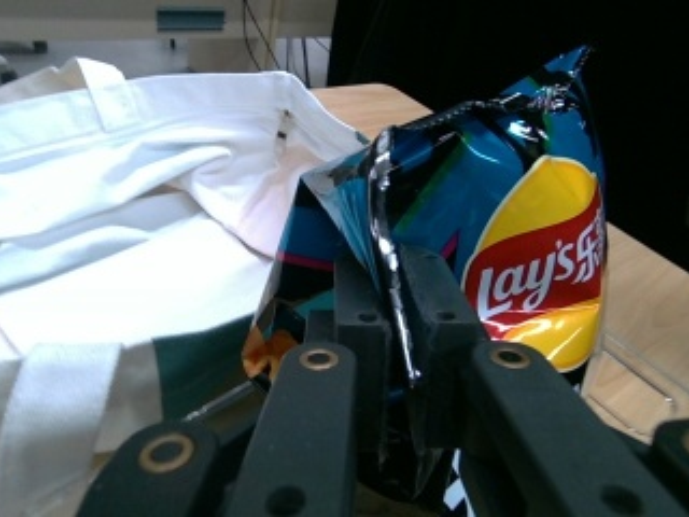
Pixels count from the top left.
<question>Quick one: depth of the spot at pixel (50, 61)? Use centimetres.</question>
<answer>170.5 centimetres</answer>
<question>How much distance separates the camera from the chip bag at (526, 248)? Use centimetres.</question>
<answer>12.2 centimetres</answer>
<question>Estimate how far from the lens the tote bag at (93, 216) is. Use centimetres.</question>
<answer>30.3 centimetres</answer>
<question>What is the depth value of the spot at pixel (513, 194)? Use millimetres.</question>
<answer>118 millimetres</answer>
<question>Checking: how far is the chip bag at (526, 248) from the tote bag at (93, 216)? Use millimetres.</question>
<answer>280 millimetres</answer>
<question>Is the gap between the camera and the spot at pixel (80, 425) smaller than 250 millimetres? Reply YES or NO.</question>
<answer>YES</answer>
